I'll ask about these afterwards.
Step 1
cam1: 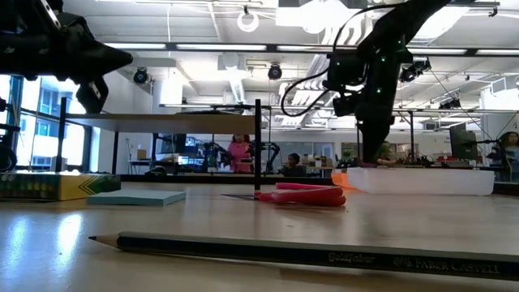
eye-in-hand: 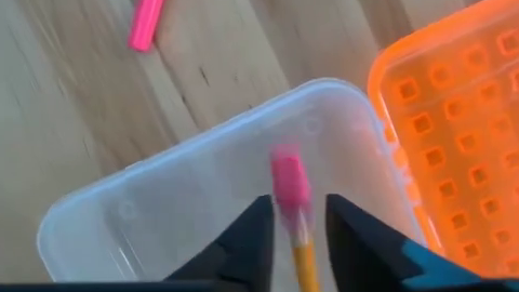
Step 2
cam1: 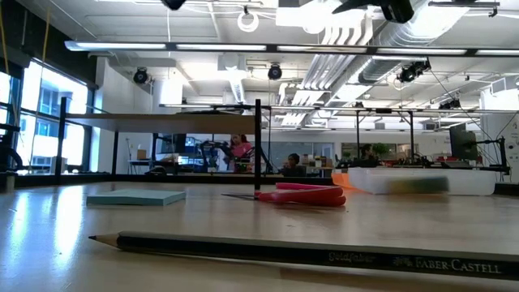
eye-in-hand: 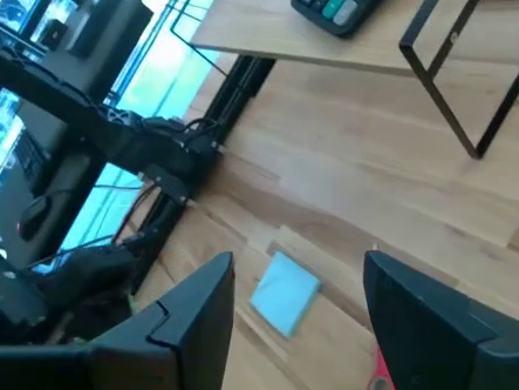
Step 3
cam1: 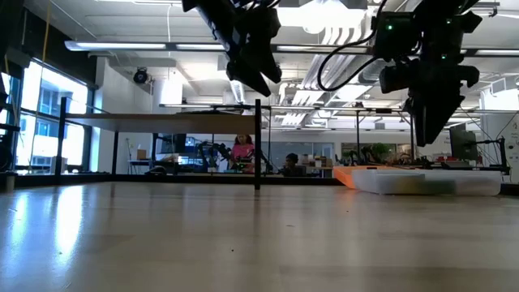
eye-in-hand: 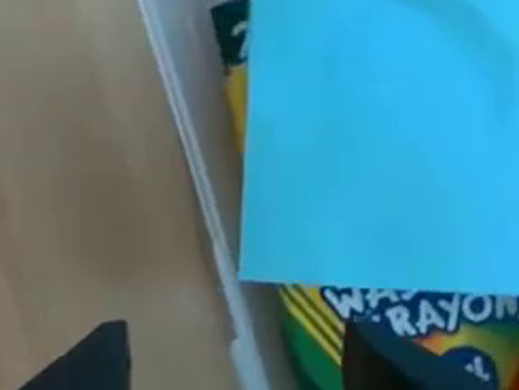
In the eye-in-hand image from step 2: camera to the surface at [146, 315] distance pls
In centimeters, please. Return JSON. {"estimate_cm": 6.9}
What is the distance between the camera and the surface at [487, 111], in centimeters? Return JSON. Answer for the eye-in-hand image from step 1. {"estimate_cm": 16.1}
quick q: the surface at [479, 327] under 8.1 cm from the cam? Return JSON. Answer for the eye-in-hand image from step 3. {"estimate": false}
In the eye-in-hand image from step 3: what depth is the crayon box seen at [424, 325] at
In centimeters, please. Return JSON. {"estimate_cm": 16.1}
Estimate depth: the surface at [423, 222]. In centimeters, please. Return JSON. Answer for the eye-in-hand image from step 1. {"estimate_cm": 17.0}
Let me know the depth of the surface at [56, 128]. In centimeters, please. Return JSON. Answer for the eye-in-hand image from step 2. {"estimate_cm": 101.8}
